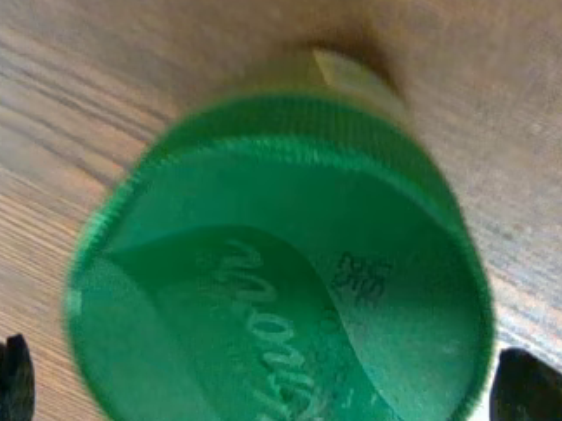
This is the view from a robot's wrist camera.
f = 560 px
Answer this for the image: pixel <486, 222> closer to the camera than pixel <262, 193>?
no
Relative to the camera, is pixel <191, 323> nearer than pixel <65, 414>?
yes
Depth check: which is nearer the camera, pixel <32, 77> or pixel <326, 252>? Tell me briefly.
Of pixel <32, 77> and pixel <326, 252>, the lower depth value goes to pixel <326, 252>.
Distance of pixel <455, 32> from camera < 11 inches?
yes
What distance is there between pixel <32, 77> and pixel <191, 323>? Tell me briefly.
Measured in 3D, the distance from pixel <32, 77> to pixel <191, 323> is 4.4 inches.
